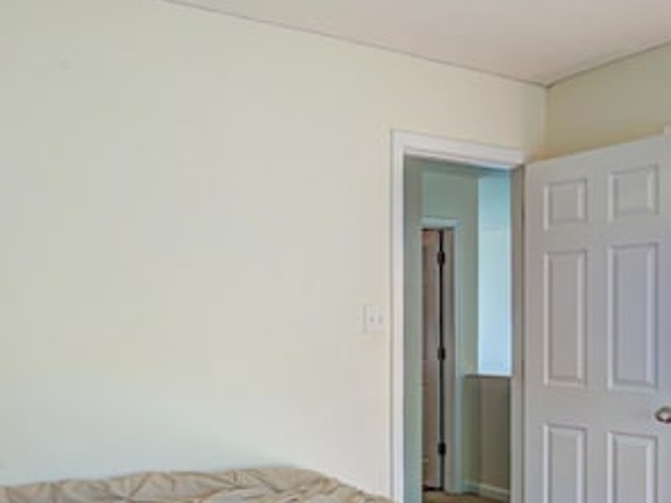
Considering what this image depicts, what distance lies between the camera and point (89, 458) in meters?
2.34

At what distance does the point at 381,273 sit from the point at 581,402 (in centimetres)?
106

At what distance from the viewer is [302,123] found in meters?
2.94

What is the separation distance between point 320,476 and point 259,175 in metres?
1.14

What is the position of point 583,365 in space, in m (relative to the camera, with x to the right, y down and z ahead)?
(1.08, 0.51, 3.25)

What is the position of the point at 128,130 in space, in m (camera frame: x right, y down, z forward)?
(-0.72, -0.41, 2.54)

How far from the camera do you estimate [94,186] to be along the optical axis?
245cm

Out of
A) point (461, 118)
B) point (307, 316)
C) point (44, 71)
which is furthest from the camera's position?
point (461, 118)

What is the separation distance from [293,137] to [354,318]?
2.49 feet

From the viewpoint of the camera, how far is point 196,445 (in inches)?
100

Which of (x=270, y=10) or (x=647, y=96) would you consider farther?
(x=647, y=96)

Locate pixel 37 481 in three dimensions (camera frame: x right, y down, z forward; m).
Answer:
(-0.96, 0.74, 2.24)

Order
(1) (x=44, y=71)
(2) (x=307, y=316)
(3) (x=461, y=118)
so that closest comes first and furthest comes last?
(1) (x=44, y=71) < (2) (x=307, y=316) < (3) (x=461, y=118)

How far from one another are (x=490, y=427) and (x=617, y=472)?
2.70 meters

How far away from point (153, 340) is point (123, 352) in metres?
0.11

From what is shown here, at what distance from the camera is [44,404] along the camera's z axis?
2279 millimetres

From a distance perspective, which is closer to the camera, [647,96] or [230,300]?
[230,300]

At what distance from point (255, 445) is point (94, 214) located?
1020 millimetres

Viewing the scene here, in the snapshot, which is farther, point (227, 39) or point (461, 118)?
point (461, 118)

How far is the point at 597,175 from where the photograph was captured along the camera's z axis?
3.29m

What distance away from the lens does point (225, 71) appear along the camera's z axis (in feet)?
9.13

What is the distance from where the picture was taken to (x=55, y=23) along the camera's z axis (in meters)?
2.45

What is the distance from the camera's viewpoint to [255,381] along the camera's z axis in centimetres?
271
